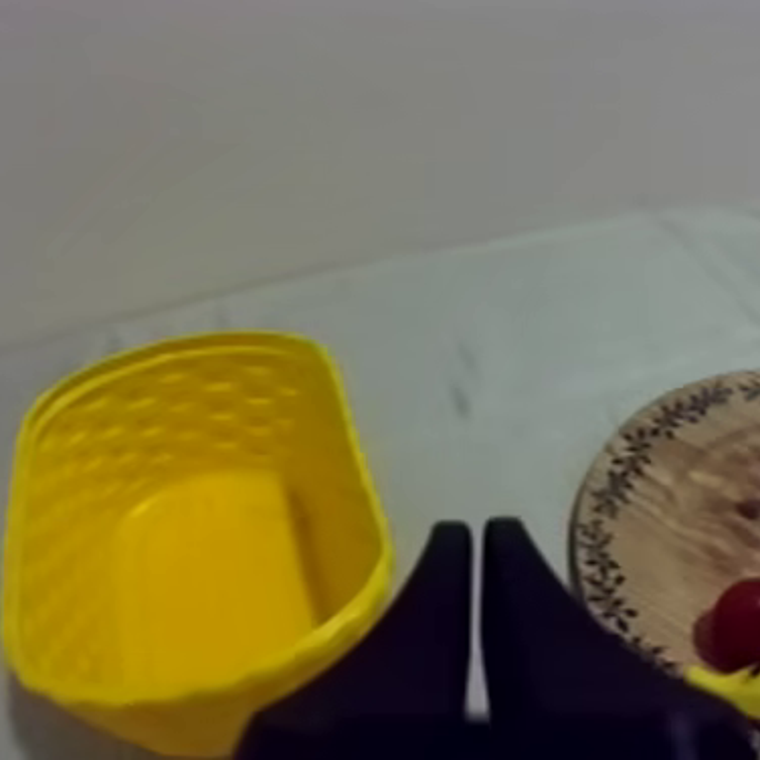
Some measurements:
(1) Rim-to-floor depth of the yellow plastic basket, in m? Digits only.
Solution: 0.11
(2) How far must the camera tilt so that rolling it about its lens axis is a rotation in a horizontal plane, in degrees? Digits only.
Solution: 48
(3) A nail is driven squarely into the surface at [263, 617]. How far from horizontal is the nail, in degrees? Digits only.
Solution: 88
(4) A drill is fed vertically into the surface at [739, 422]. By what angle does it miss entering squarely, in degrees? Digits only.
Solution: 11
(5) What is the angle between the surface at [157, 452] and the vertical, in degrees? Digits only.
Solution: 8
